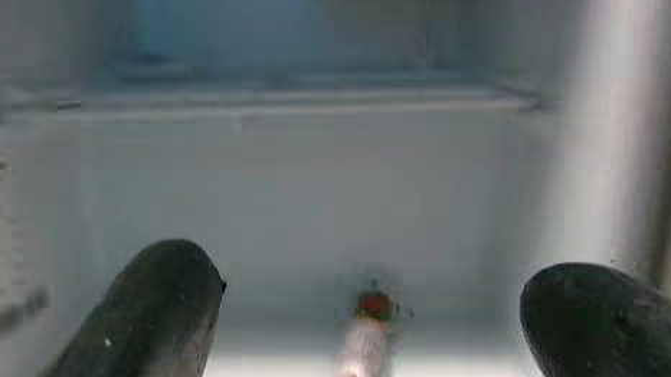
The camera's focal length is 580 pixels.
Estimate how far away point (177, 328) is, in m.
0.079
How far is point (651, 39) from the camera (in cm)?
21.5
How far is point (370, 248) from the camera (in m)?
0.464
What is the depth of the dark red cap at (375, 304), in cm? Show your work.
True size ~ 2.7 cm
Endpoints: (358, 299), (391, 310)
Size in the image = sqrt((391 - 358)**2 + (310 - 299)**2) = 35 px
Distance = focal length * true size / size in the image = 580 * 2.7 / 35 = 44.7 cm
